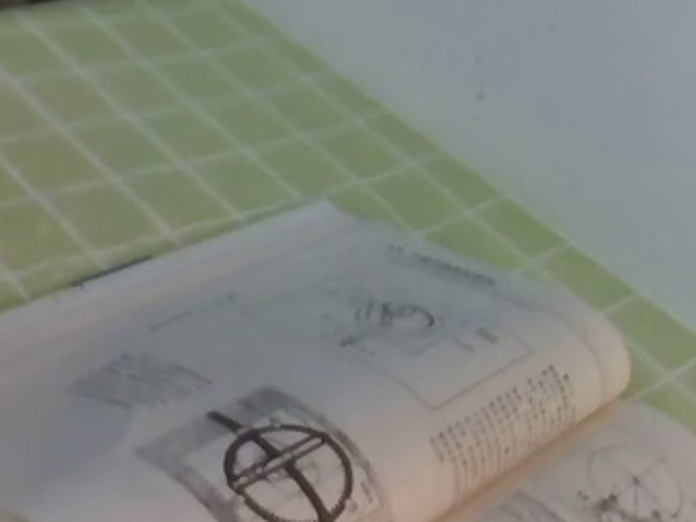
Is the surface at [31, 387] or the surface at [25, 54] the nearer one?
surface at [31, 387]
Tell me if the surface at [146, 19] is nearer to the camera than 0.4 m.
No
I need the actual distance from the surface at [529, 66] to the surface at [516, 156], not the on-screen one. (in metres)
0.051
Depth-wise, which is further back, the surface at [459, 191] or the surface at [604, 441]?
surface at [459, 191]
Could you work out the distance between the surface at [31, 387] and the surface at [25, 54]? (in metres)
0.253
Depth of the surface at [529, 66] from the viewer? (in metres)
0.628
Find the distance between the surface at [516, 156] and the camera. (in metres)
0.655
